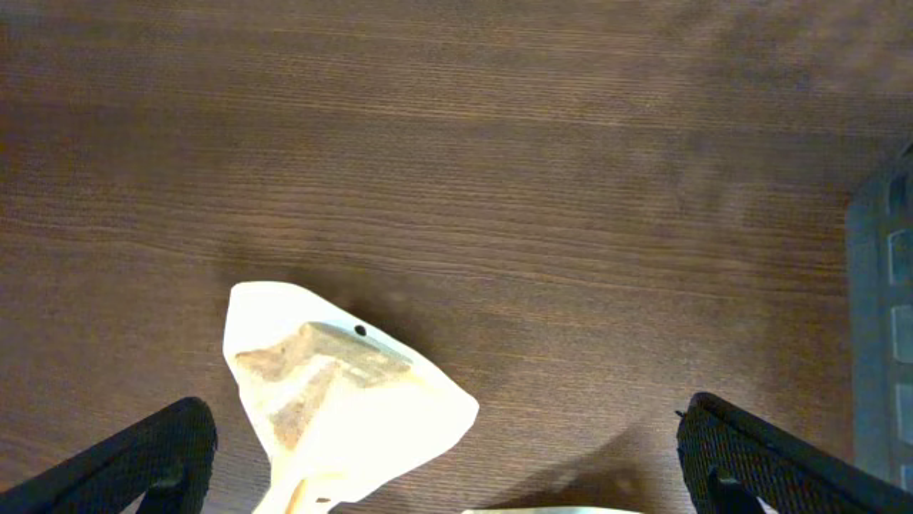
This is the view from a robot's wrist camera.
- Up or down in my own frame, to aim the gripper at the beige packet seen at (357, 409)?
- down
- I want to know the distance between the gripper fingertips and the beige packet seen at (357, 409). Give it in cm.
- approximately 15.3 cm
